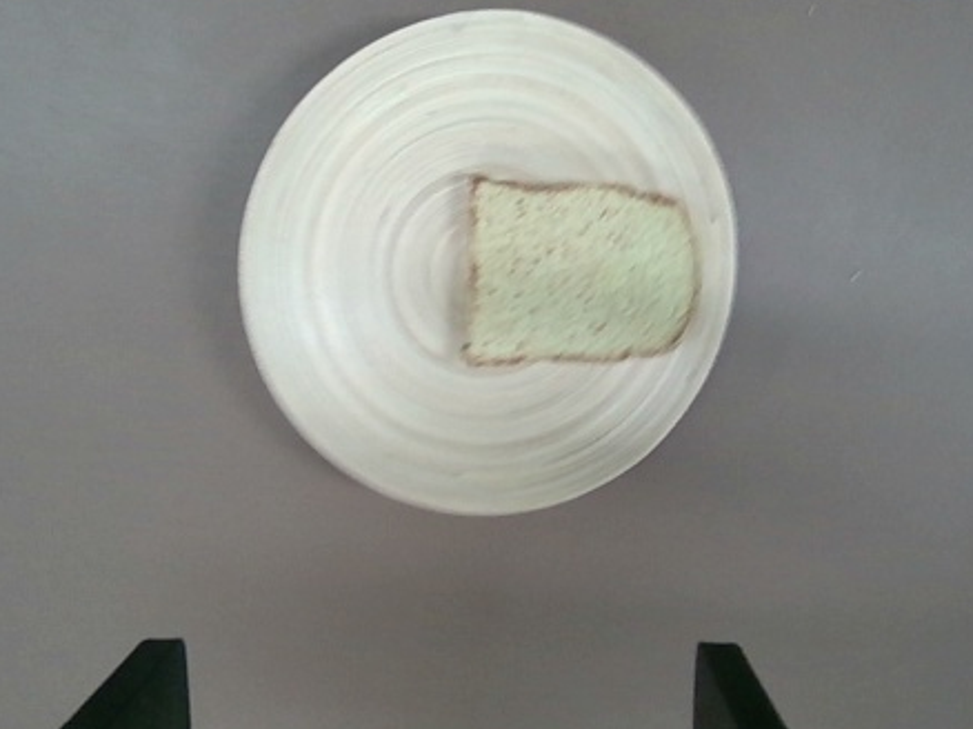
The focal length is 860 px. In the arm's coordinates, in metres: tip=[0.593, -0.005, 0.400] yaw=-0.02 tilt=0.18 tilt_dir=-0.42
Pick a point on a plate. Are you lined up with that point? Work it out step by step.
Plate: pixel (352, 256)
Where the gripper would land: (379, 372)
Error right in the picture ≈ -0.014 m
Error up in the picture ≈ 0.073 m
Picture right, in the arm's axes = (cos(yaw), sin(yaw)) = (cos(-0.02), sin(-0.02)) = (1.000, -0.020)
Picture up, in the arm's axes = (-sin(yaw), cos(yaw)) = (0.020, 1.000)
Move = error right × picture right + error up × picture up = -0.014 × (1.000, -0.020) + 0.073 × (0.020, 1.000) = (-0.013, 0.073) m
Goal = tip + move = (0.593, -0.005) + (-0.013, 0.073) = (0.580, 0.068) m
Length of the move = √((-0.013)² + 0.073²) = 0.074 m
Lined up (within 0.02 m)? 0.074 ≥ 0.02, so no
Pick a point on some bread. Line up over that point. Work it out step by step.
Bread: pixel (585, 274)
Where the gripper would land: (379, 372)
Error right in the picture ≈ 0.128 m
Error up in the picture ≈ 0.059 m
Picture right, in the arm's axes = (cos(yaw), sin(yaw)) = (cos(-0.02), sin(-0.02)) = (1.000, -0.020)
Picture up, in the arm's axes = (-sin(yaw), cos(yaw)) = (0.020, 1.000)
Move = error right × picture right + error up × picture up = 0.128 × (1.000, -0.020) + 0.059 × (0.020, 1.000) = (0.129, 0.056) m
Goal = tip + move = (0.593, -0.005) + (0.129, 0.056) = (0.722, 0.051) m
Length of the move = √(0.129² + 0.056²) = 0.141 m
Lined up before the move (within 0.02 m)? 0.141 ≥ 0.02, so no
